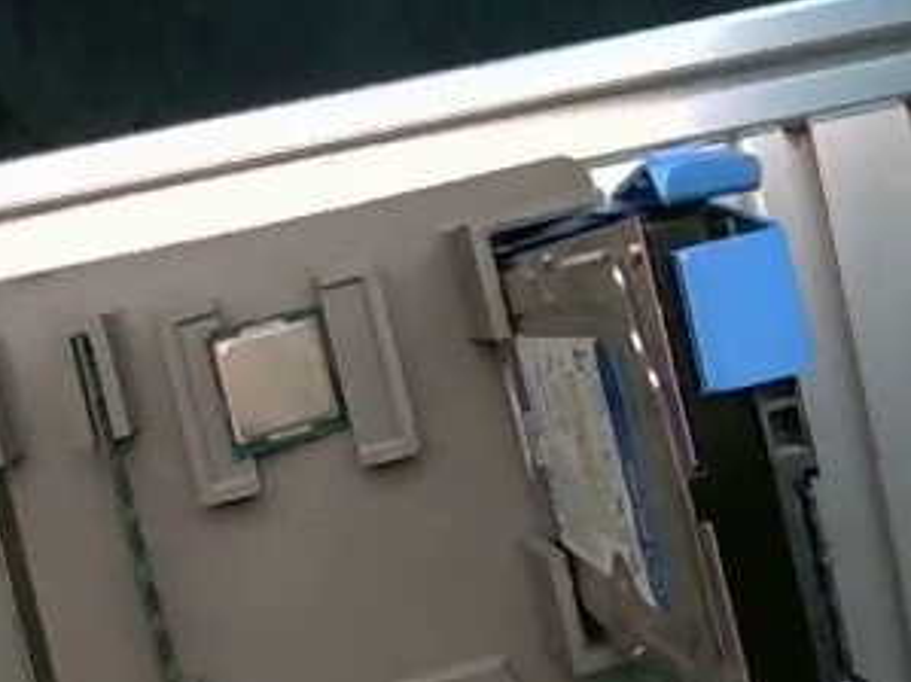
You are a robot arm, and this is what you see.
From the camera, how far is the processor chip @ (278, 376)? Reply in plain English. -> 351 mm.
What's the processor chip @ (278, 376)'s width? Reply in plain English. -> About 32 mm.
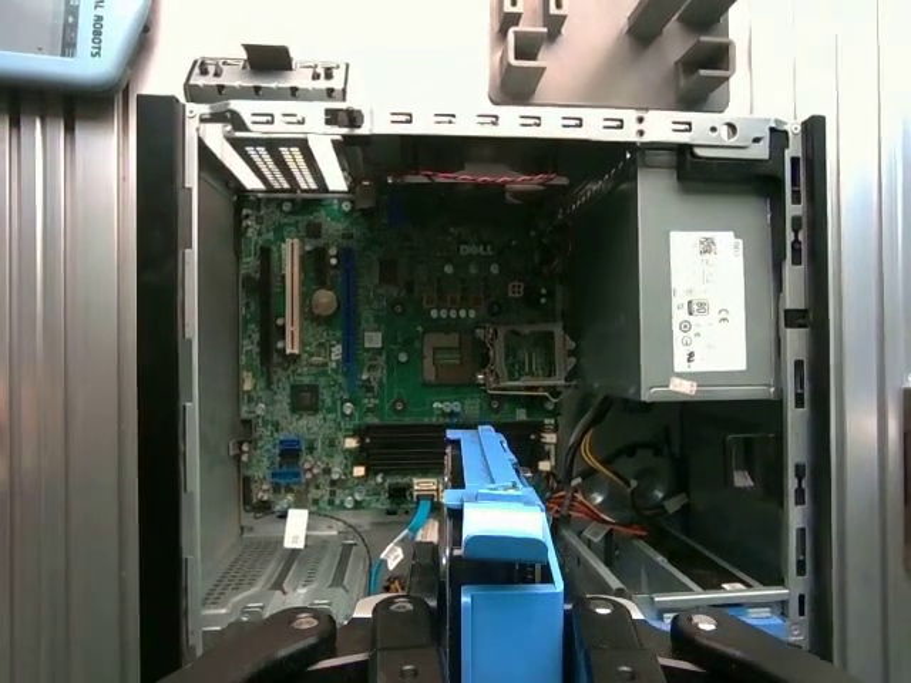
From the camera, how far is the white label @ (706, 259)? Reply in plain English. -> 312 mm.
